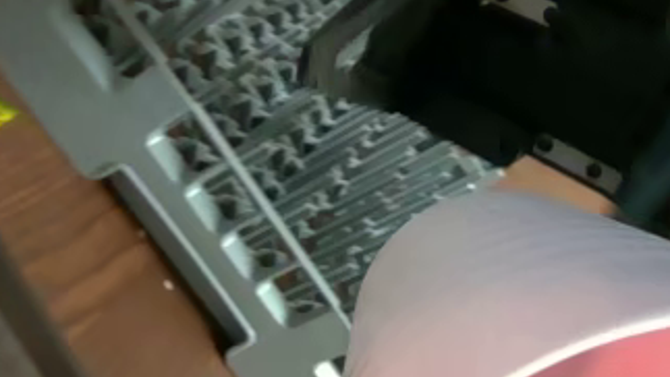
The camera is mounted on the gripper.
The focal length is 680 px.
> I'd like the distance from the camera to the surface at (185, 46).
It's 57.1 centimetres away.
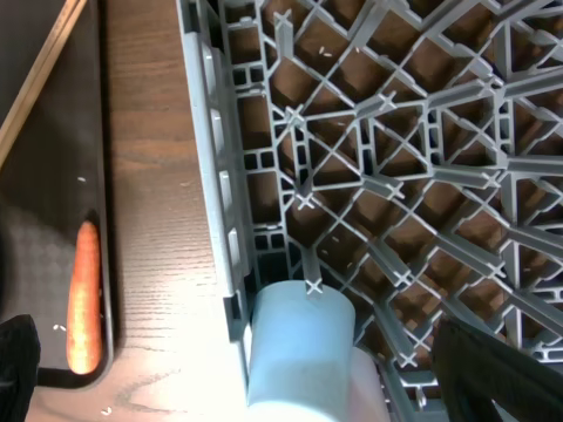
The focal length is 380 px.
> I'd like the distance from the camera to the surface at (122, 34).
It's 30.6 centimetres away.
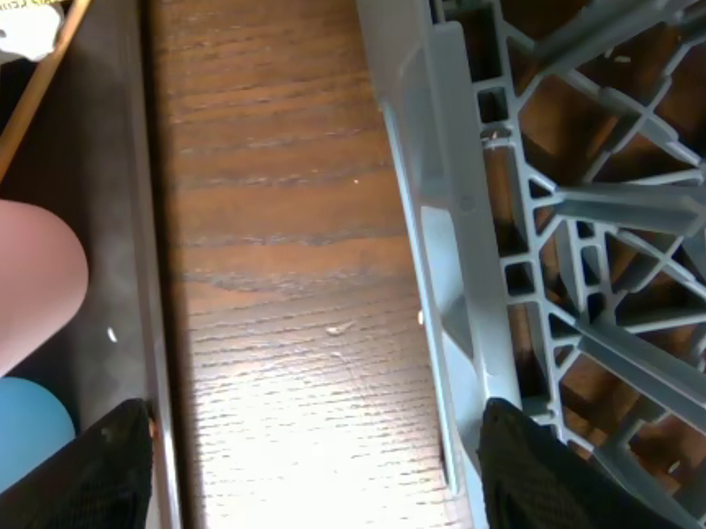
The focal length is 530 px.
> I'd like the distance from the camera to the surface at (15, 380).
It's 22.1 centimetres away.
